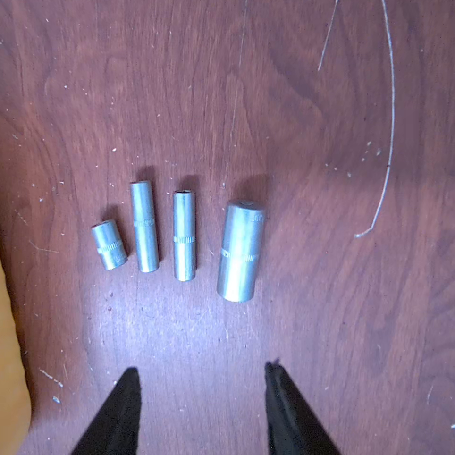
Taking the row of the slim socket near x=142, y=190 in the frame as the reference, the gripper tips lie below it.
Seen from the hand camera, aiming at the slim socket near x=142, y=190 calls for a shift up.
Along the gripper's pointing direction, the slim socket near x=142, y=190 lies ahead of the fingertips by 8.9 cm.
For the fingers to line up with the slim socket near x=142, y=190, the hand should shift 3.6 cm left.
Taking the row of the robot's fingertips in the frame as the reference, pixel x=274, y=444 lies below it.
